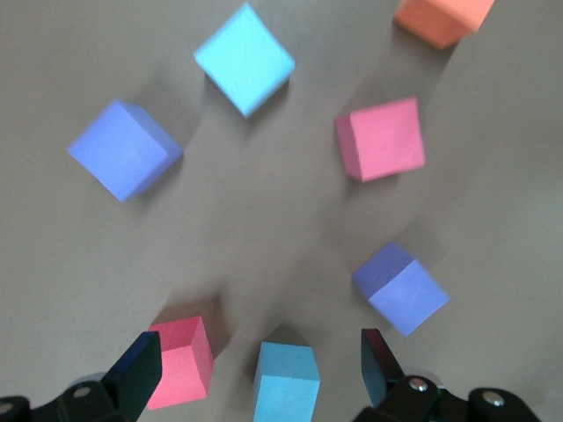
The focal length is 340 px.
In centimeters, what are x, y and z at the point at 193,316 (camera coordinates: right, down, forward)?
(-10.1, 11.7, 38.2)

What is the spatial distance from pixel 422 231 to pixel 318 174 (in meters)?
0.137

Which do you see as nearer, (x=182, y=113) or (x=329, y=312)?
(x=182, y=113)

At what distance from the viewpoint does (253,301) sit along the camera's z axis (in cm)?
38.4

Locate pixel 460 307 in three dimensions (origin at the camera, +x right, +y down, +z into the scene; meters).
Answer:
(0.214, 0.115, 0.408)

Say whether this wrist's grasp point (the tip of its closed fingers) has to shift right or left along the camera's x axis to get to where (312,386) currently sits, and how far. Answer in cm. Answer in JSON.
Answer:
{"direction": "right", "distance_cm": 4.0}

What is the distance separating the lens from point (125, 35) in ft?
1.038

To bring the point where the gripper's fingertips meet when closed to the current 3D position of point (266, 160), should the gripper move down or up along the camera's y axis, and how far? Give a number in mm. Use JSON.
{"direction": "up", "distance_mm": 113}

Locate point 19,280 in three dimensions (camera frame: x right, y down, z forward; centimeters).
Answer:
(-28.1, 7.3, 35.9)

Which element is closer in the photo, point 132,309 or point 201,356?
point 201,356

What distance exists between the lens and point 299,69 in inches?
13.19

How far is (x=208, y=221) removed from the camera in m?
0.361

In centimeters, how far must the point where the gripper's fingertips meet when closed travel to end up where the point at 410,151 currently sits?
21.7

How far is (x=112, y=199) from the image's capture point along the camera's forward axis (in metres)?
0.348

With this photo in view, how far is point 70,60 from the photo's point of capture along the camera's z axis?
0.317 metres

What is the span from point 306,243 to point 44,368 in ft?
1.083

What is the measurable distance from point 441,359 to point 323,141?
30.9cm

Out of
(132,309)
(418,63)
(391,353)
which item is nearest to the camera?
(391,353)

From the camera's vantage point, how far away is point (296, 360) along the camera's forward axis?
1.211ft

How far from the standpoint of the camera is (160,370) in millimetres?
149

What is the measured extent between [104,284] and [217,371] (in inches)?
6.43

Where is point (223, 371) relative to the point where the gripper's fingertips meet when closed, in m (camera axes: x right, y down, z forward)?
(-0.060, 0.128, 0.236)

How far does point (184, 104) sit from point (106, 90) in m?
0.074

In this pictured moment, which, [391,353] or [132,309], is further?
[132,309]

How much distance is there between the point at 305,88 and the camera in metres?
0.339

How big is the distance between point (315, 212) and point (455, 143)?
167 millimetres

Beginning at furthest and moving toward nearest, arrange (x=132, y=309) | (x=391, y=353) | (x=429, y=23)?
(x=132, y=309), (x=429, y=23), (x=391, y=353)
